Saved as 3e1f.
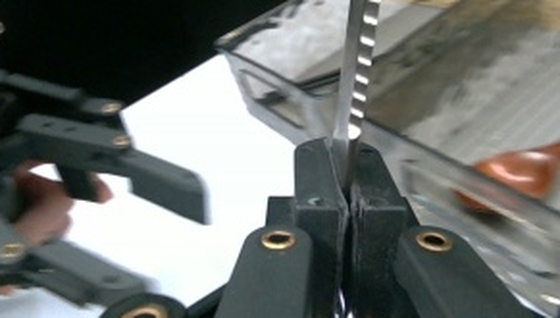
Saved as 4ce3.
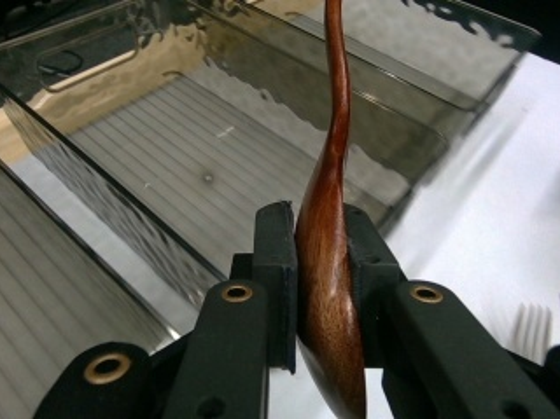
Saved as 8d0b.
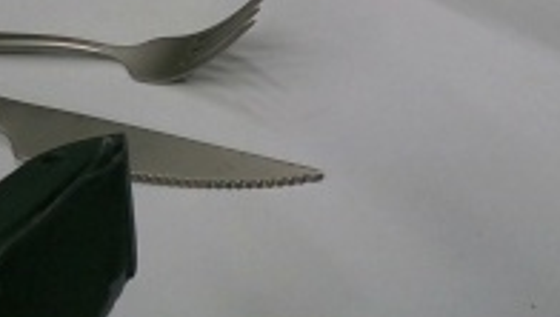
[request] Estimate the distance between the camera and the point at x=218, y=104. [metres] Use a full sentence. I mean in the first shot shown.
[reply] Seen from the camera, the point at x=218, y=104 lies at a depth of 0.439 metres.
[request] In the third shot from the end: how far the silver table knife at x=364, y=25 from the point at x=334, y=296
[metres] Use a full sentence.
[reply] The distance separating the silver table knife at x=364, y=25 and the point at x=334, y=296 is roughly 0.050 metres.
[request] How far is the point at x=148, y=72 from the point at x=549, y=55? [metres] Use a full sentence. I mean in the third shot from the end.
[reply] The distance from the point at x=148, y=72 to the point at x=549, y=55 is 0.716 metres.
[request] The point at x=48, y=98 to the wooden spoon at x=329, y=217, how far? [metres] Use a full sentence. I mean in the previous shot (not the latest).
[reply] The wooden spoon at x=329, y=217 lies at a distance from the point at x=48, y=98 of about 0.284 metres.
